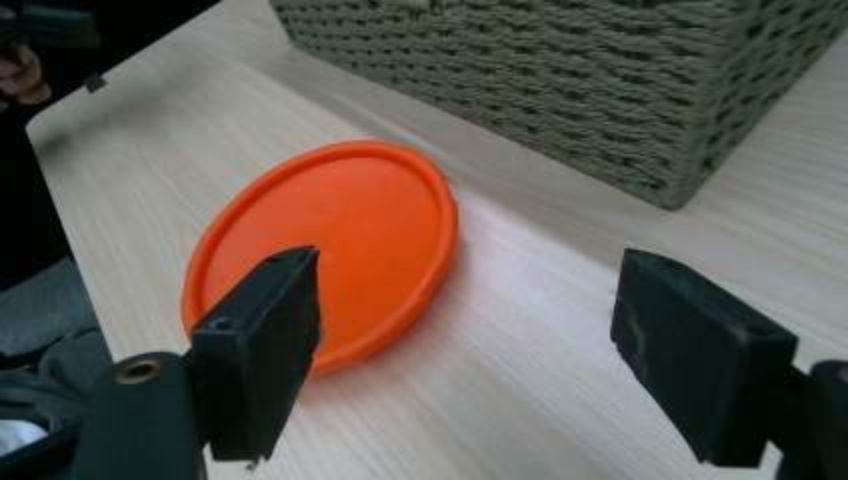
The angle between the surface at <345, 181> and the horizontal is 10°.
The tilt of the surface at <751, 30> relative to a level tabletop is 88°.
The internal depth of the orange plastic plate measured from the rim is 15 millimetres.
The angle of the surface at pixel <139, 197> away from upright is 90°.
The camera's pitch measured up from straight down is 40°.
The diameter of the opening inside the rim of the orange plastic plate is 138 millimetres.
